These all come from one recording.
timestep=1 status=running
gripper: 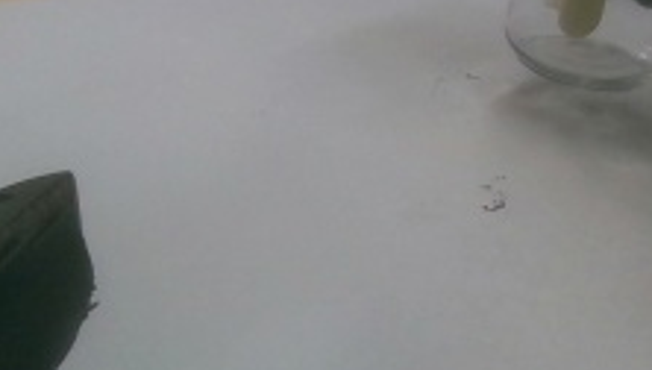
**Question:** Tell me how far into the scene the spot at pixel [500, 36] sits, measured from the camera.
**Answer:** Around 437 mm.

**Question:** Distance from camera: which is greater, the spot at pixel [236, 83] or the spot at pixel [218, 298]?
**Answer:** The spot at pixel [236, 83].

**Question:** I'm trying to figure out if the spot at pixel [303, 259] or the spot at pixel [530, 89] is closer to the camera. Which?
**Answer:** The spot at pixel [303, 259].

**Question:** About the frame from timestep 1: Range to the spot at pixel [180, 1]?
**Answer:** Around 421 mm.

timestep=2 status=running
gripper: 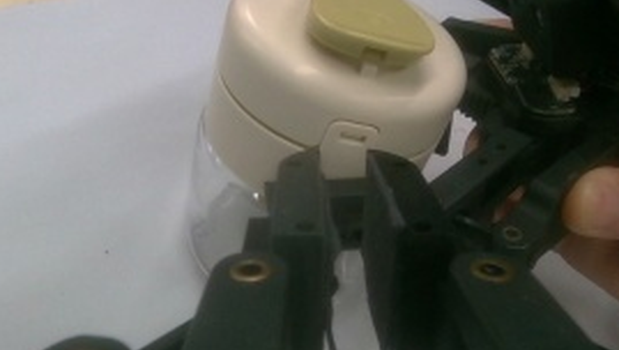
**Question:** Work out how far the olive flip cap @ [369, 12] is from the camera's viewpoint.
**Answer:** Around 136 mm.

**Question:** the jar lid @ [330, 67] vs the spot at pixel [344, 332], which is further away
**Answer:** The spot at pixel [344, 332].

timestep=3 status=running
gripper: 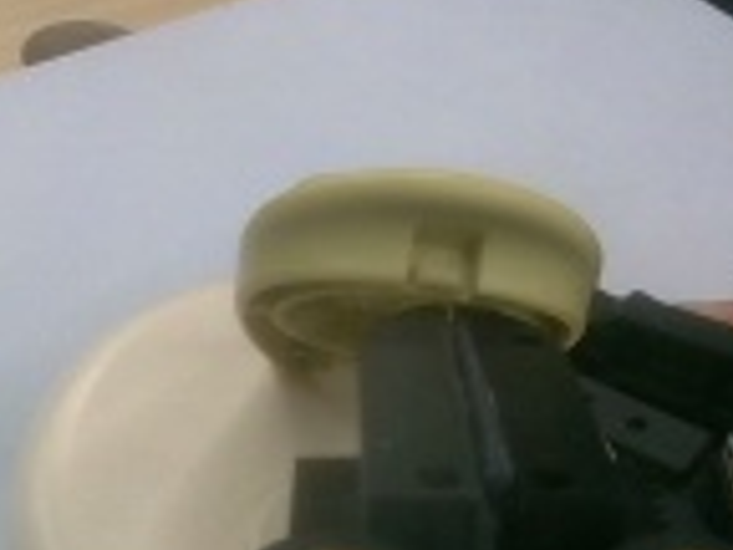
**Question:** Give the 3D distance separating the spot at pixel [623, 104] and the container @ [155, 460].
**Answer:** Around 351 mm.

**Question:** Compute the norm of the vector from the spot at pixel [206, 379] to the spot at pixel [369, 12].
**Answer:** Around 340 mm.

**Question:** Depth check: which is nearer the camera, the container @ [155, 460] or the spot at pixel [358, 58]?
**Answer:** The container @ [155, 460].

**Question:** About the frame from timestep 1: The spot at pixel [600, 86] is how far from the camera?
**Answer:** Around 302 mm.

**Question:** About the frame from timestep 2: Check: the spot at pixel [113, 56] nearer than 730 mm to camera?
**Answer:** Yep.

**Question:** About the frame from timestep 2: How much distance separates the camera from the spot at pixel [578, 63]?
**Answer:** Around 149 mm.

